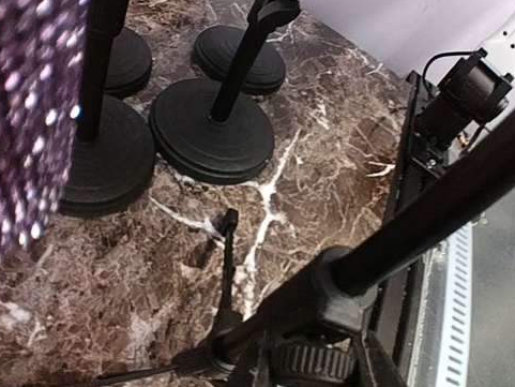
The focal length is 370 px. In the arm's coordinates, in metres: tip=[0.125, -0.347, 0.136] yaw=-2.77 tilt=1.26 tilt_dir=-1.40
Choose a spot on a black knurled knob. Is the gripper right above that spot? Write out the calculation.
Black knurled knob: at (311, 368)
Spot straight below the gripper: (314, 347)
Gap right in the image ≈ -0.010 m
Gap up in the image ≈ -0.010 m
Image right, in the arm's axes = (cos(yaw), sin(yaw)) = (cos(-2.77), sin(-2.77)) = (-0.932, -0.363)
Image up, in the arm's axes = (-sin(yaw), cos(yaw)) = (0.363, -0.932)
Move = gap right * image right + gap up * image up = -0.010 * (-0.932, -0.363) + (-0.010) * (0.363, -0.932) = (0.006, 0.013) m
Goal = tip + move = (0.125, -0.347) + (0.006, 0.013) = (0.131, -0.334) m
Length of the move = sqrt(0.006^2 + 0.013^2) = 0.014 m
Lined up (within 0.02 m)? 0.014 < 0.02, so yes
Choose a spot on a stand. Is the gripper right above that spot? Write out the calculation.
Stand: at (114, 155)
Spot straight below the gripper: (314, 347)
Gap right in the image ≈ -0.085 m
Gap up in the image ≈ 0.136 m
Image right, in the arm's axes = (cos(yaw), sin(yaw)) = (cos(-2.77), sin(-2.77)) = (-0.932, -0.363)
Image up, in the arm's axes = (-sin(yaw), cos(yaw)) = (0.363, -0.932)
Move = gap right * image right + gap up * image up = -0.085 * (-0.932, -0.363) + 0.136 * (0.363, -0.932) = (0.129, -0.096) m
Goal = tip + move = (0.125, -0.347) + (0.129, -0.096) = (0.254, -0.443) m
Length of the move = sqrt(0.129^2 + (-0.096)^2) = 0.161 m
Lined up (within 0.02 m)? 0.161 >= 0.02, so no
